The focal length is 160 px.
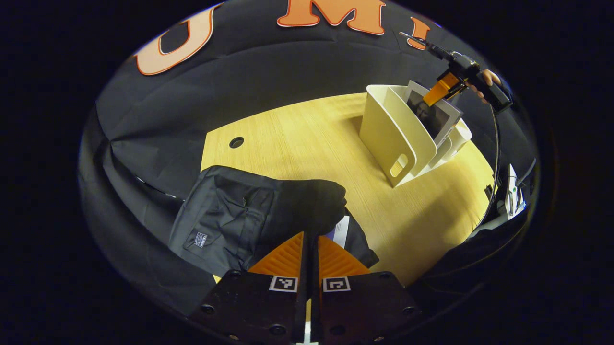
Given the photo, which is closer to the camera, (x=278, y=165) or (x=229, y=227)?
(x=229, y=227)

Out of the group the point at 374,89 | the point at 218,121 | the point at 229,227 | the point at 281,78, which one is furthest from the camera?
the point at 218,121

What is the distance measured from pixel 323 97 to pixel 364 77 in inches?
8.47

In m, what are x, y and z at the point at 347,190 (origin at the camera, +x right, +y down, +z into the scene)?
(0.102, 0.043, 0.370)

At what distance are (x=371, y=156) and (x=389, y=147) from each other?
0.09 metres

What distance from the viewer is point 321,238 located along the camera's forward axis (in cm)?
12.6

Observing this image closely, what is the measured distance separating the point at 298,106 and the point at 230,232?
1.837 ft

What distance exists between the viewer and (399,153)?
295 mm

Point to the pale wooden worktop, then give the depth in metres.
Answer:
(312, 143), 0.458 metres

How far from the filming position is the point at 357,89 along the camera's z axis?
1.836ft

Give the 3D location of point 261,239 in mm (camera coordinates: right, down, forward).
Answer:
(-90, 146, 273)

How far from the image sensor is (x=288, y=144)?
1.523ft

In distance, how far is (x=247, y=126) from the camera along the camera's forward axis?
531 mm

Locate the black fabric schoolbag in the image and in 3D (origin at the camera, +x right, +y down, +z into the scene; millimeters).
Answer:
(225,218), at (-169, 103, 280)

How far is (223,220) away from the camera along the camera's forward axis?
27.5 cm

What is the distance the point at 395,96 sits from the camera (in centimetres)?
31.2

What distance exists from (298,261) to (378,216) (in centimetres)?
30.0

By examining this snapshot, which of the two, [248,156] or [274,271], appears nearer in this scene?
[274,271]

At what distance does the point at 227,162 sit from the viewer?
0.45 m
